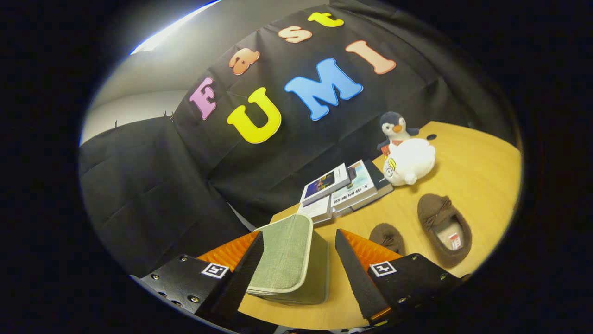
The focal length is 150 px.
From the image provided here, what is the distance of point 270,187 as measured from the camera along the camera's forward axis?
0.991 m

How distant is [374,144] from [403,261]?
2.660 feet

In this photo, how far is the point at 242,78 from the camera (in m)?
0.753

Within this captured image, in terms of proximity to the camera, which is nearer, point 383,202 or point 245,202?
point 383,202

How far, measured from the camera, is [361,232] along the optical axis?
1.275 ft

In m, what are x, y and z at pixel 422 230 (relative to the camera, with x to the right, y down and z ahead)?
(0.287, 0.157, 0.246)

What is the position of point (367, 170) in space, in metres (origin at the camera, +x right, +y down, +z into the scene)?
(0.258, -0.009, 0.553)

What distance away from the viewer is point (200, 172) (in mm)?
1020

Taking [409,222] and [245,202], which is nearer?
[409,222]

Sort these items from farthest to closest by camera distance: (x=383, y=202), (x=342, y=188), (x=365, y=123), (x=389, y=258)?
(x=365, y=123) → (x=342, y=188) → (x=383, y=202) → (x=389, y=258)

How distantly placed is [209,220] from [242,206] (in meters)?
0.301

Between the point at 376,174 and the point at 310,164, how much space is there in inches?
16.65

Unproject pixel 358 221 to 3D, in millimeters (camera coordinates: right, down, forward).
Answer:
(184, 179, 436)

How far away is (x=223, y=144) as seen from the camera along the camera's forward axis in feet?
3.113

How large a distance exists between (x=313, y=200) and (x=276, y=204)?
490 mm

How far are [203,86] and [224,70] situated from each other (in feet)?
0.786

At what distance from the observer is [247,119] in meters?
0.855

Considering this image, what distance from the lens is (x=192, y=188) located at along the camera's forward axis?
2.923 ft

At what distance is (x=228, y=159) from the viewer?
0.982 metres

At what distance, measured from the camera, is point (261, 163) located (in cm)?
94.6

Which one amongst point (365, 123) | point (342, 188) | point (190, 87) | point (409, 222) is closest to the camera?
point (409, 222)

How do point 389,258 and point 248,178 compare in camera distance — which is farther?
point 248,178

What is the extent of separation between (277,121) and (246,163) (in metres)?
0.378
